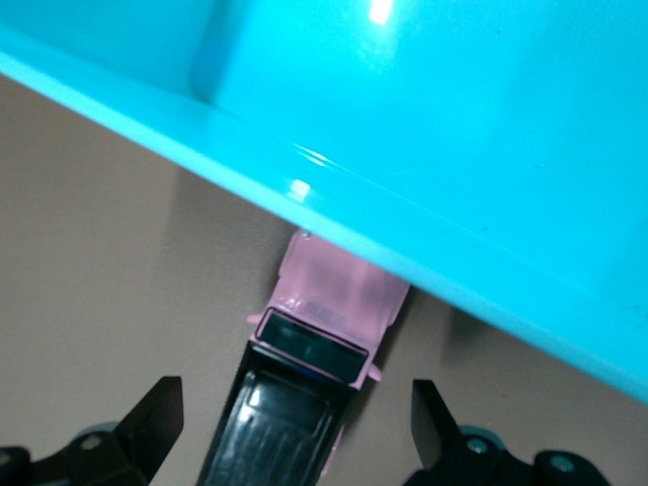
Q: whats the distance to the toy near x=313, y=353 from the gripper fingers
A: About 2.6 centimetres.
